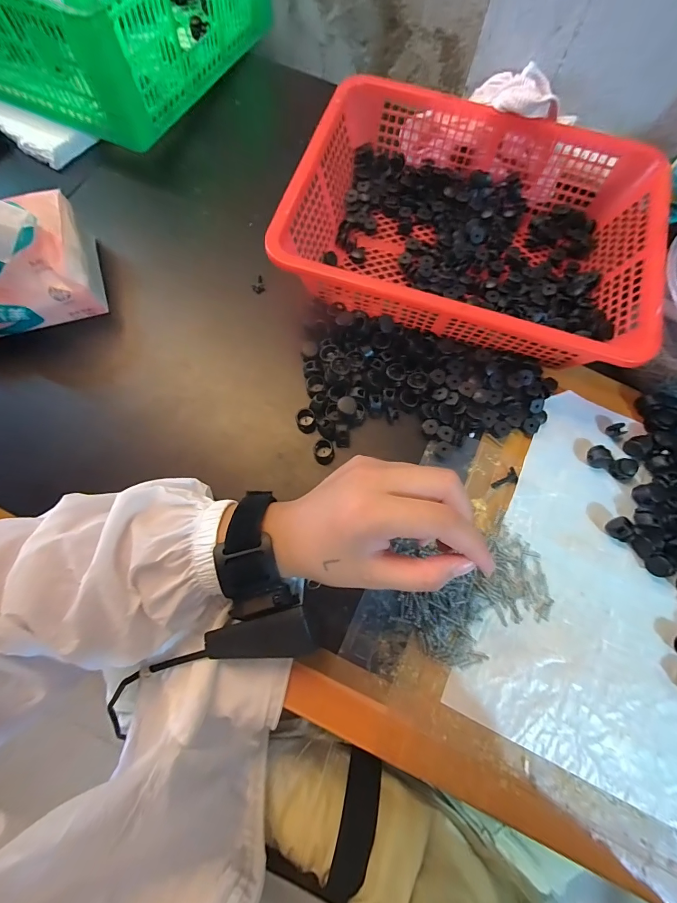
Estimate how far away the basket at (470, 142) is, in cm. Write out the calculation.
Opposite edges: (285, 189), (665, 284)
Physical span ≈ 35.5 cm
Span in pixels = sqrt((665 - 285)^2 + (284 - 189)^2) = 392 px
Focal length ≈ 370 px
Distance from the camera = focal length * physical span / span in pixels = 370 * 35.5 / 392 = 33.5 cm
